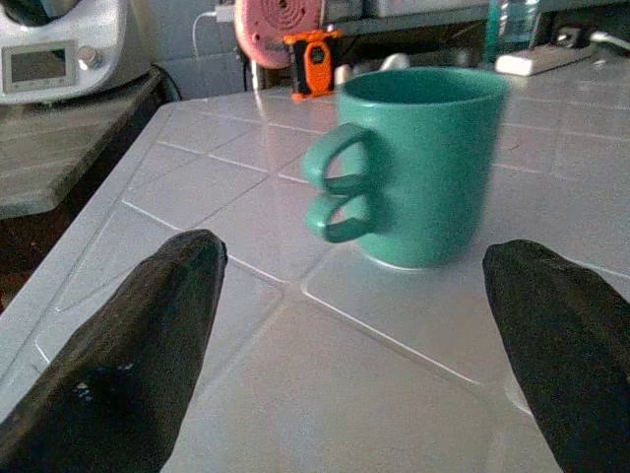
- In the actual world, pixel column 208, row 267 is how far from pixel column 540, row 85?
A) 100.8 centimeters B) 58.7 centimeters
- B) 58.7 centimeters
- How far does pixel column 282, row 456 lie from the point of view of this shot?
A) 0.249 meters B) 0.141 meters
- B) 0.141 meters
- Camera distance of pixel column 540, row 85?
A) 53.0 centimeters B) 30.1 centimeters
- A) 53.0 centimeters
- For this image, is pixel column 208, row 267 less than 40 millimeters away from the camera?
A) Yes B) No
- B) No
